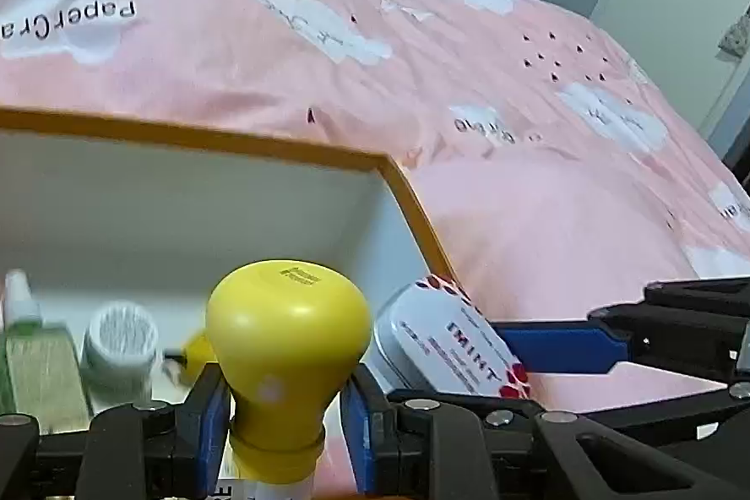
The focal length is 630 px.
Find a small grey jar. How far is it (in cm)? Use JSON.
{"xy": [119, 341], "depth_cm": 32.6}
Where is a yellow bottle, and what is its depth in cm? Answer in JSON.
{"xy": [286, 332], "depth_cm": 12.5}
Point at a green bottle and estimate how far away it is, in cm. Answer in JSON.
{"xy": [35, 357], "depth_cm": 30.2}
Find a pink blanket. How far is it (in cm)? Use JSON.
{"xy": [203, 2], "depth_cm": 62.5}
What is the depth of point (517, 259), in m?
0.407
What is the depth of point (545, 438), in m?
0.090
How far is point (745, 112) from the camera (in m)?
1.821
